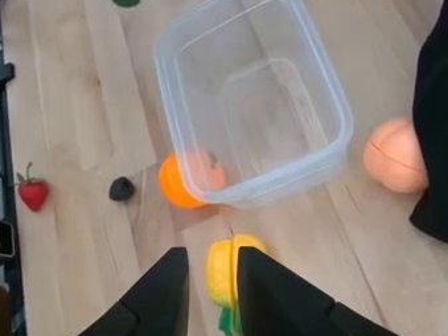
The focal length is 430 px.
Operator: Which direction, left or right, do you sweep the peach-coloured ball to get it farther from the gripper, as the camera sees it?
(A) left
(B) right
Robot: B
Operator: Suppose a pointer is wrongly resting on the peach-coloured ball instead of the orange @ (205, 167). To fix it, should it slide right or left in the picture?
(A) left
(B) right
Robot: A
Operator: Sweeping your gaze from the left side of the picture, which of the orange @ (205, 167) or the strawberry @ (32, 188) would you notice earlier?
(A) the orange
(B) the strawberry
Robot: B
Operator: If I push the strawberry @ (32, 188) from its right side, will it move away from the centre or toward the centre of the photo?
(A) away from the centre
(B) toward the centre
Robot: A
